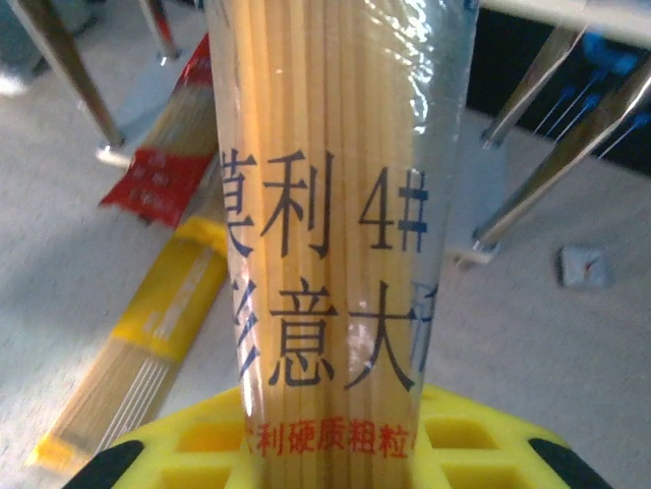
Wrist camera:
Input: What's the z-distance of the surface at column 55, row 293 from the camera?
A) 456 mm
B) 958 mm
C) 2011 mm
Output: A)
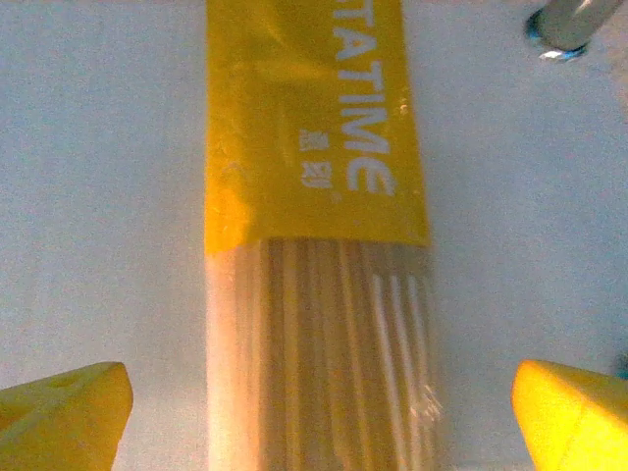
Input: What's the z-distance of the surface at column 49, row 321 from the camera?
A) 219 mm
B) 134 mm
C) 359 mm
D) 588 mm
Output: B)
